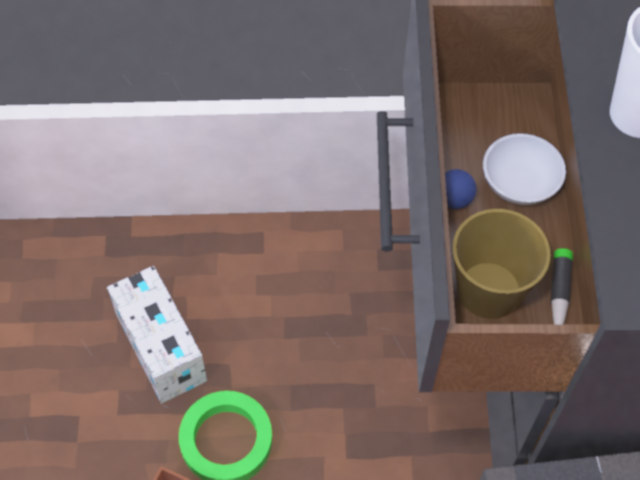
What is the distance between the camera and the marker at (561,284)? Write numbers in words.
one hundred four centimetres

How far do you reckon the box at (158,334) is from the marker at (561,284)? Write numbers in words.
fifty-one centimetres

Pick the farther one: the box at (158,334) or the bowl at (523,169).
the box

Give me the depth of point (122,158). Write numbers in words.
one hundred thirty-seven centimetres

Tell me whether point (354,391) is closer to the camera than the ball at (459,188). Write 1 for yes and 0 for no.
0

